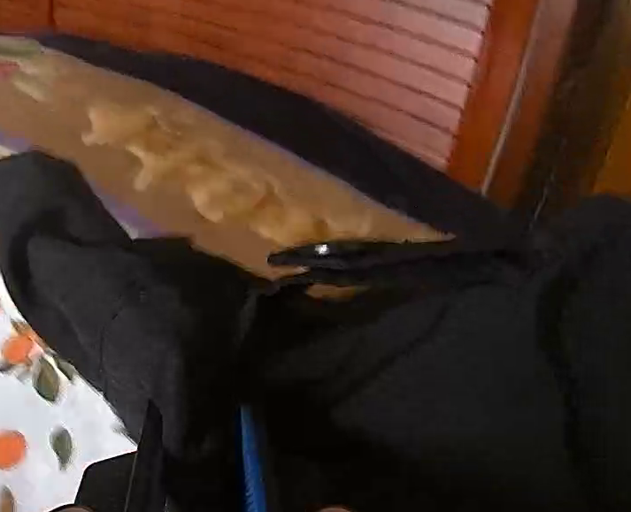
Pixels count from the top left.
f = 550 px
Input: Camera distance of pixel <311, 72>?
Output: 54.3 cm.
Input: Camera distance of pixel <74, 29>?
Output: 72.5 cm.
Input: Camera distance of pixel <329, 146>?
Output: 46.3 cm.
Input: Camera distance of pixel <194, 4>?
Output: 58.9 cm.
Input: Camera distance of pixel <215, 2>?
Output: 57.1 cm.
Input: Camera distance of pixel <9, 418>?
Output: 22.6 cm.
